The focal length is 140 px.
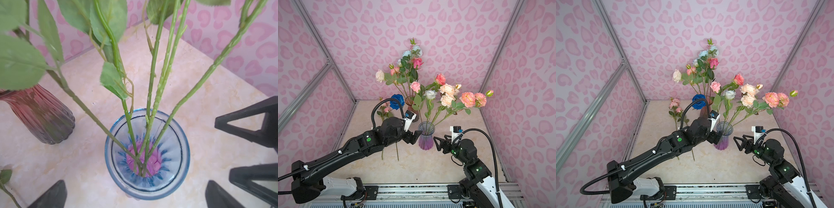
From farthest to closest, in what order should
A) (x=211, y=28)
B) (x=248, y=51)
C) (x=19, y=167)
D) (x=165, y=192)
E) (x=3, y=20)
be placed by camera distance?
(x=211, y=28) > (x=248, y=51) > (x=19, y=167) > (x=165, y=192) > (x=3, y=20)

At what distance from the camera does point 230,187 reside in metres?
0.34

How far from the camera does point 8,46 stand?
0.08 meters

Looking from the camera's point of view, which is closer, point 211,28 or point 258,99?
point 258,99

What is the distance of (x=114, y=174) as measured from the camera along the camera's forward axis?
6.01 inches

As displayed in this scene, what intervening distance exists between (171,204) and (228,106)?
1.073ft

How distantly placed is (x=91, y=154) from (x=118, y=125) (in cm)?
23.5

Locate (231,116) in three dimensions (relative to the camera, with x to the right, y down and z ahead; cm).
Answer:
(12.6, 1.6, 19.7)

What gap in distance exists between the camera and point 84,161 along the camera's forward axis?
0.36 meters

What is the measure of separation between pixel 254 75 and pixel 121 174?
620mm

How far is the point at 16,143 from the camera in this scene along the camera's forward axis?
376 millimetres

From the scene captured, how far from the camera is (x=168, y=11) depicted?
6.06 inches

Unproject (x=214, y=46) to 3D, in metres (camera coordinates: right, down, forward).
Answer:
(0.311, -0.221, 0.603)

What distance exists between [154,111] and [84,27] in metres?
0.11

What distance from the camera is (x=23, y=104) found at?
0.25 metres

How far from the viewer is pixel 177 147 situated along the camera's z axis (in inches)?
7.05

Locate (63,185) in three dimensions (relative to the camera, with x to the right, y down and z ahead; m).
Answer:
(-0.049, 0.049, 0.089)

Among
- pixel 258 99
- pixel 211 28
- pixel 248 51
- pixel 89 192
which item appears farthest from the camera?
pixel 211 28

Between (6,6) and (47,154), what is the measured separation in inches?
14.72

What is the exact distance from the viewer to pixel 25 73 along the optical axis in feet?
0.31

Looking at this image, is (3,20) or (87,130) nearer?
(3,20)

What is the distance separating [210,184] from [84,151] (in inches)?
13.81
